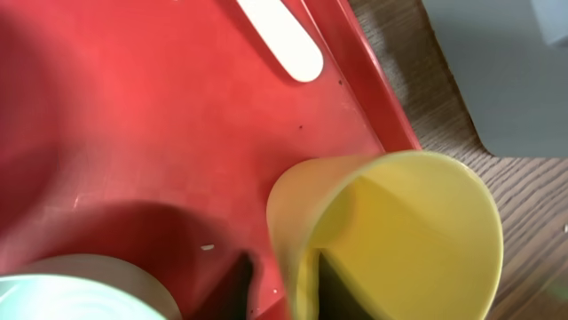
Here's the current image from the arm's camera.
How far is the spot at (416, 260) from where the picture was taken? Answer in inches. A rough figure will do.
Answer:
5in.
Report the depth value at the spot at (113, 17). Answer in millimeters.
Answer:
136mm.
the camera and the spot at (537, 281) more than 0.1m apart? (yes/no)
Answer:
Yes.
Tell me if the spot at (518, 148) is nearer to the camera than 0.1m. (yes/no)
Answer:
No.
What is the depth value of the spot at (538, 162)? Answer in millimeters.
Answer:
219mm.
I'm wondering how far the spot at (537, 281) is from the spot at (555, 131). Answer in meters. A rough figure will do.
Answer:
0.14m.
